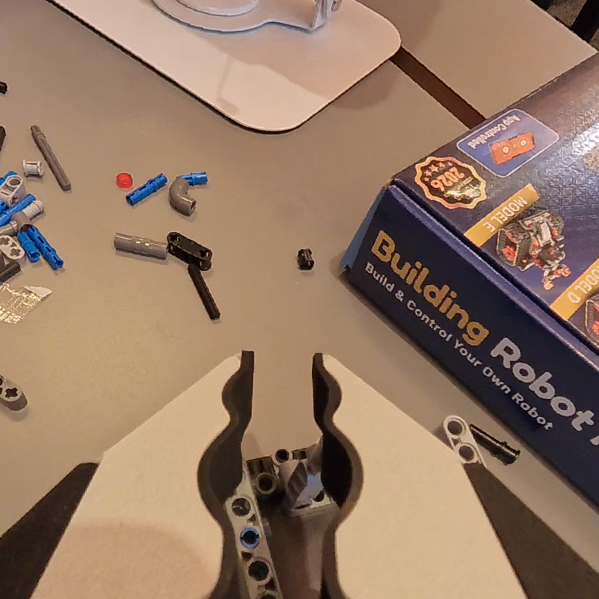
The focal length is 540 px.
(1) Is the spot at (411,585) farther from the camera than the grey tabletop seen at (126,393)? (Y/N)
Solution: N.
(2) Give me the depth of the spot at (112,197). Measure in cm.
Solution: About 28.1 cm.
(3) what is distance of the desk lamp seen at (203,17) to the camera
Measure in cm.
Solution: About 37.9 cm.
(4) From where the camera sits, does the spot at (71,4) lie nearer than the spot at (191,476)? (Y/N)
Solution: N.
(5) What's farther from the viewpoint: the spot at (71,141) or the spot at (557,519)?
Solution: The spot at (71,141).
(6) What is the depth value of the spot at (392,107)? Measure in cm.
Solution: About 37.6 cm.
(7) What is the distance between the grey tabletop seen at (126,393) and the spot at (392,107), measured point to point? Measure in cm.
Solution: About 25.8 cm.
